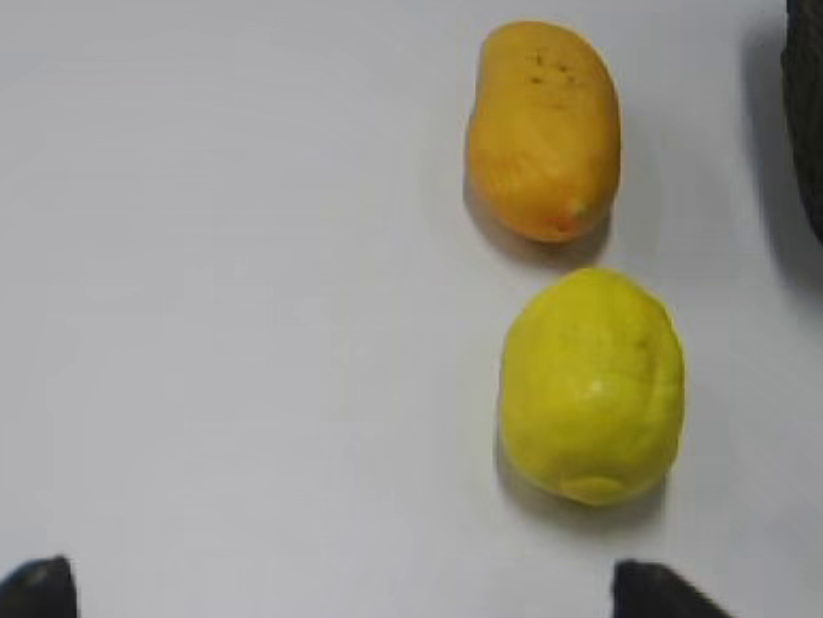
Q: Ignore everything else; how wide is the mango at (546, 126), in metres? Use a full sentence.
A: The span of the mango at (546, 126) from edge to edge is 0.066 metres.
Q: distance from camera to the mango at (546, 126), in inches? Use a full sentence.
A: In camera coordinates, the mango at (546, 126) has a depth of 17.1 inches.
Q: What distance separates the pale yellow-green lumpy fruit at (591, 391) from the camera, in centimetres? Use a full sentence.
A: Looking through the camera, the pale yellow-green lumpy fruit at (591, 391) is about 34.8 centimetres away.
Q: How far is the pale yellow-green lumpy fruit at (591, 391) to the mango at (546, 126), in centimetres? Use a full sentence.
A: Taking depth into account, the pale yellow-green lumpy fruit at (591, 391) and the mango at (546, 126) are 13.8 centimetres apart.
